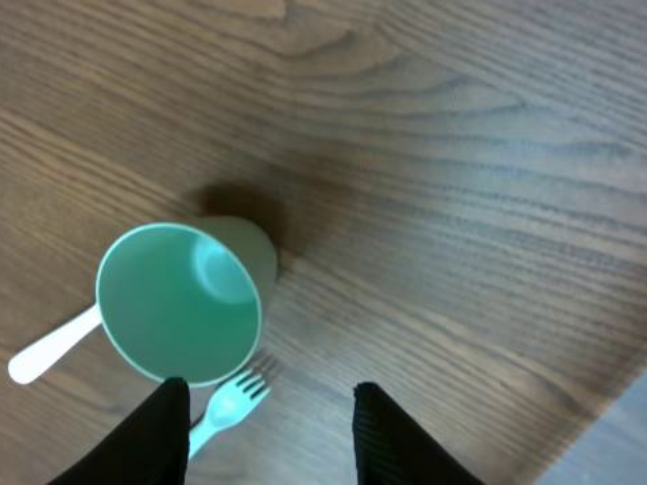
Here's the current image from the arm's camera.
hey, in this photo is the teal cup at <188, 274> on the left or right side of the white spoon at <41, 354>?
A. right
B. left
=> A
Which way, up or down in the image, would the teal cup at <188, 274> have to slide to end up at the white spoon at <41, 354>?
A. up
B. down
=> B
